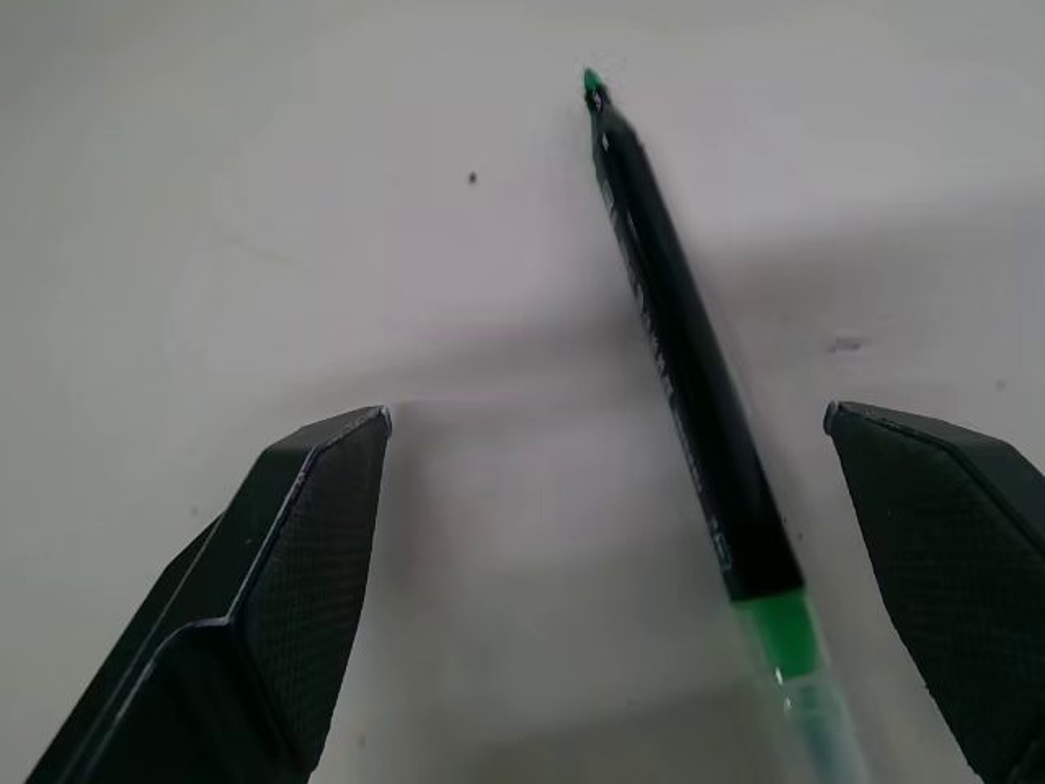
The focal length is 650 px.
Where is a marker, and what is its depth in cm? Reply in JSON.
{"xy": [763, 580], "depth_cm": 10.0}
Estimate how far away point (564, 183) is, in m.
0.138
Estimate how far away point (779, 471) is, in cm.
11.9
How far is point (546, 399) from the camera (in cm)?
12.2
